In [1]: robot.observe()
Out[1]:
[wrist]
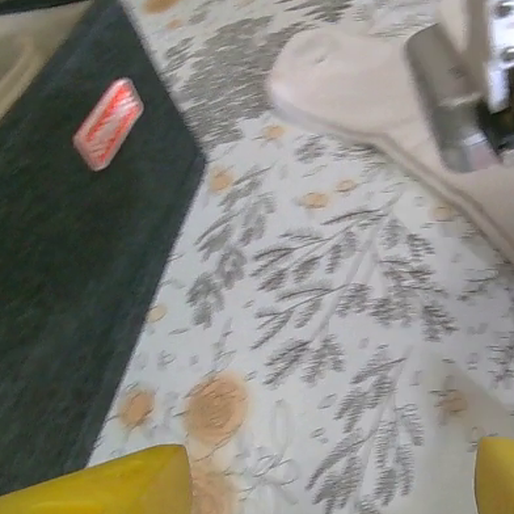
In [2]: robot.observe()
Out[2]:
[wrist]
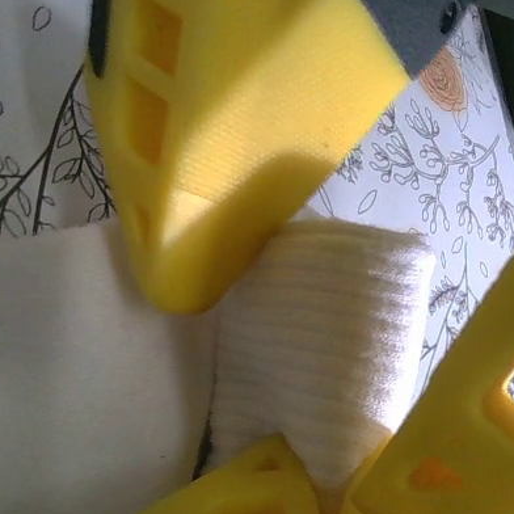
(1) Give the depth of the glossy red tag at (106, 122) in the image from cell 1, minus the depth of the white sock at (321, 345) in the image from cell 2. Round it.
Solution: 14 centimetres
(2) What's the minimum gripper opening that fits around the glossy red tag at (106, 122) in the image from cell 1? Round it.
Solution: approximately 2 centimetres
